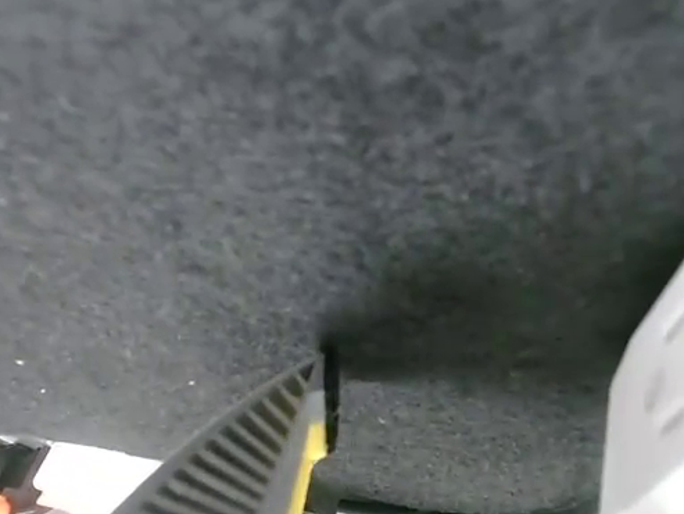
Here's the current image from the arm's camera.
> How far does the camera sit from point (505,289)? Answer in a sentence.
Point (505,289) lies at roughly 0.089m from the camera.
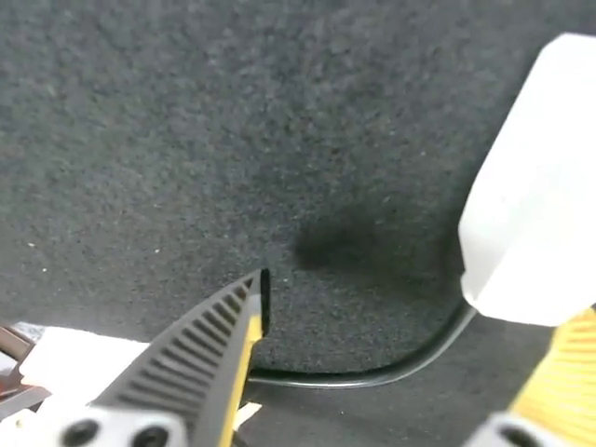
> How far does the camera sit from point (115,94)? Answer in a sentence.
Point (115,94) lies at roughly 0.102m from the camera.
